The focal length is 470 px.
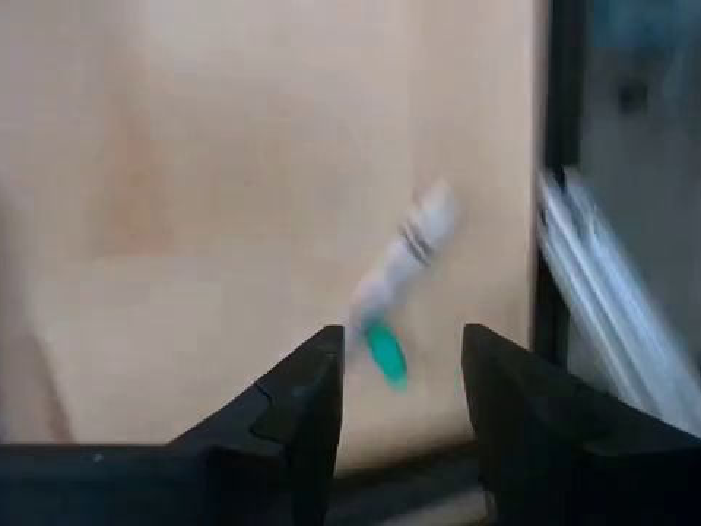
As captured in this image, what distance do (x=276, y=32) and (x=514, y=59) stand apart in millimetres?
86

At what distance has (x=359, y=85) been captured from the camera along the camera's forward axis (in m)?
0.157

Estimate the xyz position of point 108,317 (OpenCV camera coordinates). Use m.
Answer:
(-0.078, 0.018, 0.154)

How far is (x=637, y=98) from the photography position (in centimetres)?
18.9

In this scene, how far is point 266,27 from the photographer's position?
0.145 meters

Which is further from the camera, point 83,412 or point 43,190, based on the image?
point 83,412

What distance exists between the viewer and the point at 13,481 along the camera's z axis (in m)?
0.036

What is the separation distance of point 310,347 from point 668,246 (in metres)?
0.200

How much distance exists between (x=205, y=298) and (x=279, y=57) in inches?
3.22

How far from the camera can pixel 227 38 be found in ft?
0.468

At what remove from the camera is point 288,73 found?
0.150m

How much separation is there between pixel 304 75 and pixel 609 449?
0.135 metres

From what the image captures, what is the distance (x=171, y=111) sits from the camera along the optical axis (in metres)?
0.144

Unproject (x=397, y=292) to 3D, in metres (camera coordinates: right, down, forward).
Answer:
(0.018, 0.012, 0.182)

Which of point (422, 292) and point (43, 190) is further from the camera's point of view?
point (422, 292)

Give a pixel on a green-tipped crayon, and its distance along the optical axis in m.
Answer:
(396, 278), 0.180 m

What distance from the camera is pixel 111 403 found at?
0.162 metres

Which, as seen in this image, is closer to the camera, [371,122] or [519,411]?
[519,411]
